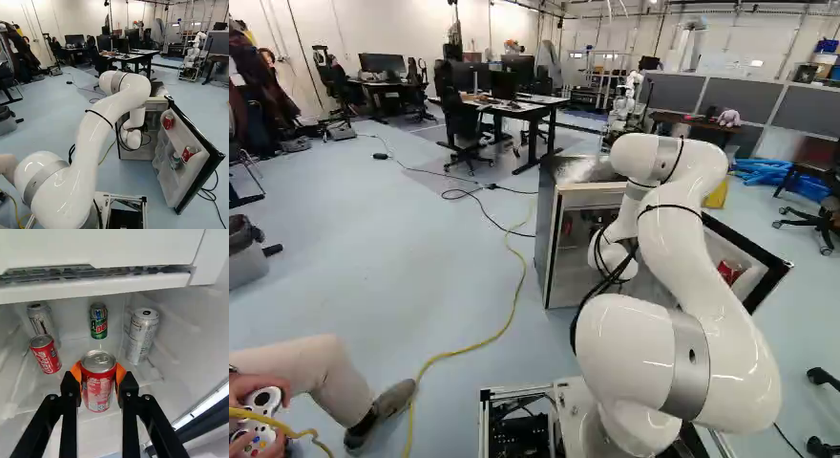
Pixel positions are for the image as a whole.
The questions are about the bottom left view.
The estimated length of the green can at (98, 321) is 13.5cm.
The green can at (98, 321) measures 6.1cm across.
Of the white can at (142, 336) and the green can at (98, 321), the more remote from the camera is the green can.
